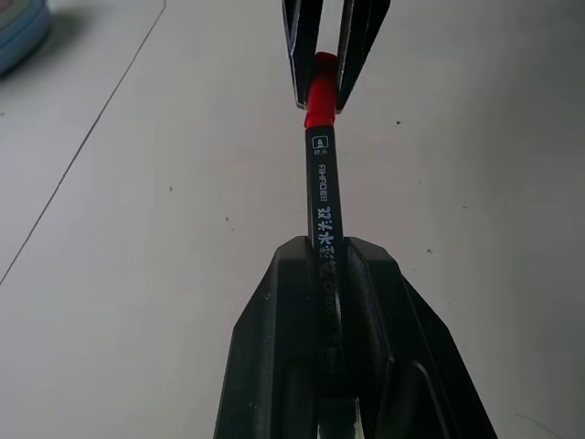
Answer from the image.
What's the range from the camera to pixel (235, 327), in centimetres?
The depth is 6.7 centimetres.
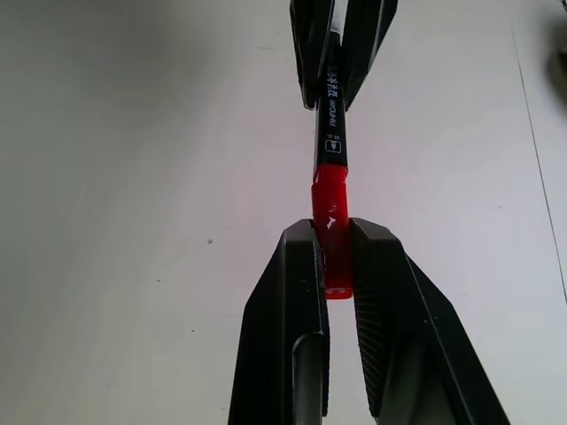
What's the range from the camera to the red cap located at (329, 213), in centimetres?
The depth is 9.8 centimetres.
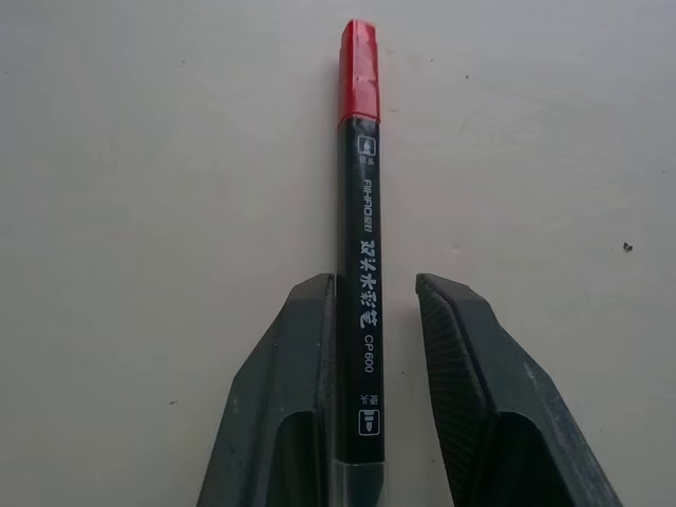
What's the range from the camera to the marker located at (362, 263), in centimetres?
The depth is 9.8 centimetres.
